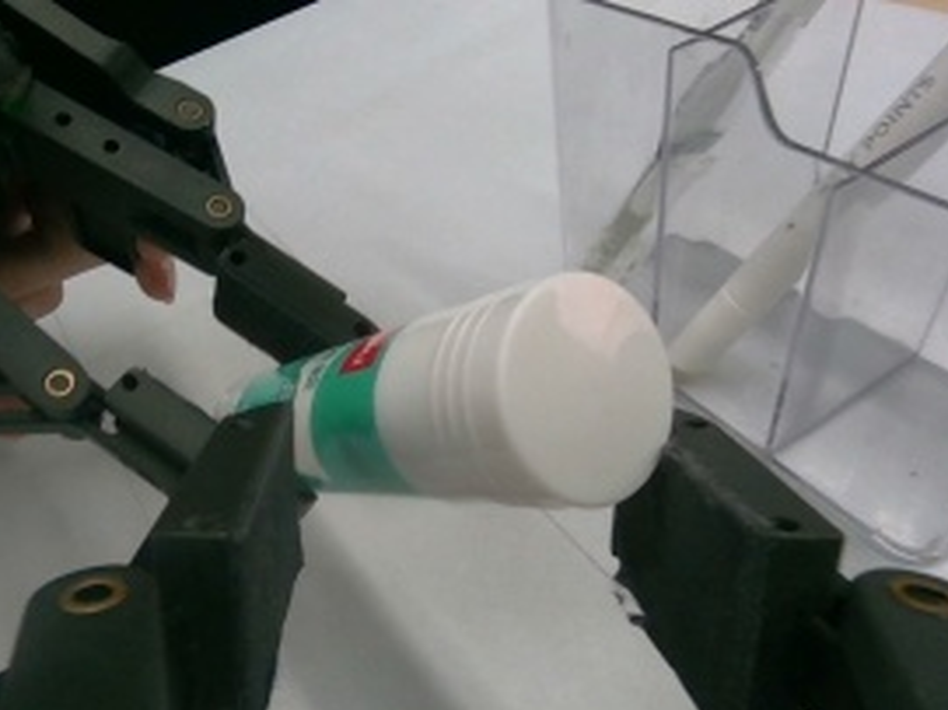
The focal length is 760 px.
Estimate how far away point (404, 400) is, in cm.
9.5
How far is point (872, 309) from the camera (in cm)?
14.2
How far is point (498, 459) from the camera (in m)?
0.085
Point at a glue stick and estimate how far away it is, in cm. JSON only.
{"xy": [498, 403], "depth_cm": 8.3}
